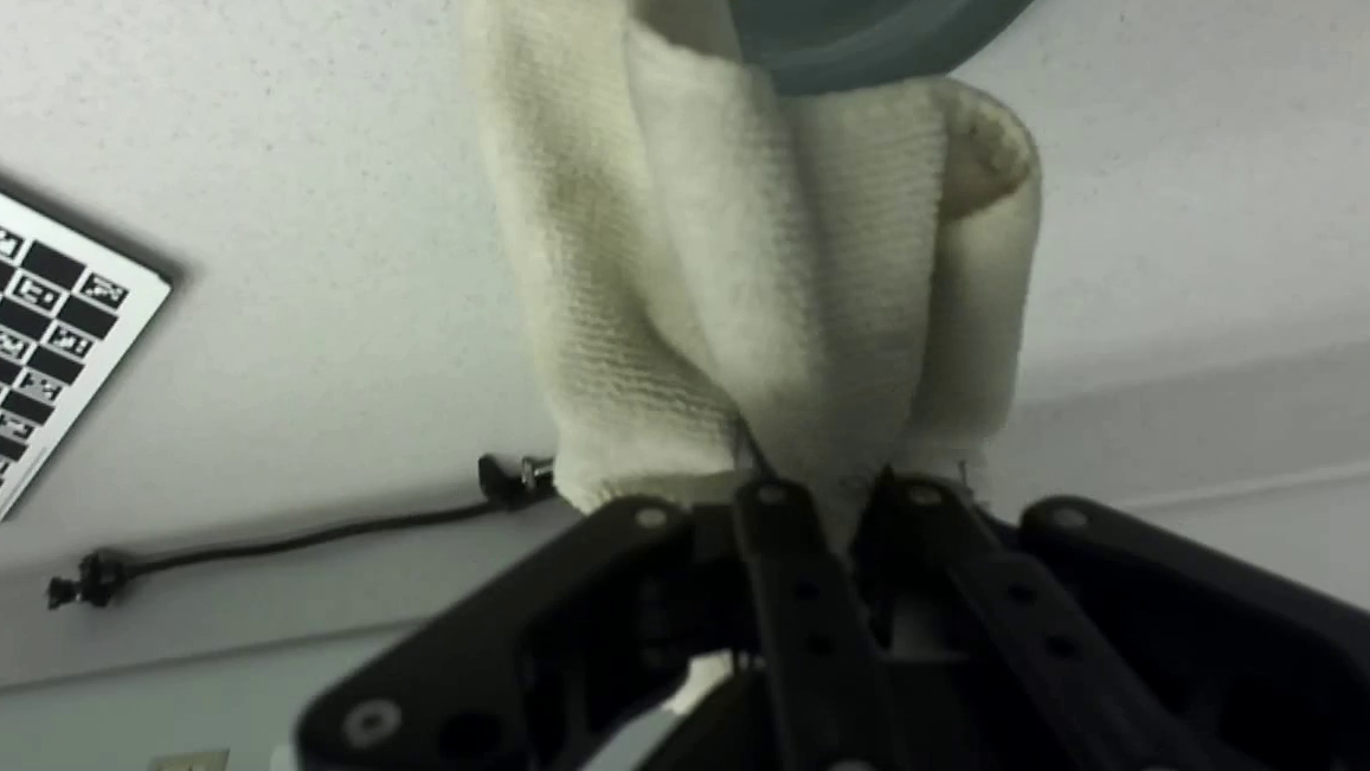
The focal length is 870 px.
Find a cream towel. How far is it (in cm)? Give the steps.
Location: (773, 245)
Edges: (503, 229), (1036, 229)
Size in pixels = 1036 − 503 = 533 px
True size ≈ 9.3 cm
Depth = focal length × true size / size in pixels = 870 × 9.3 / 533 = 15.2 cm
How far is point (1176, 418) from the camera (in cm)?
62.2
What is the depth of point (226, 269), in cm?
57.3
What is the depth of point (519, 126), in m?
0.16
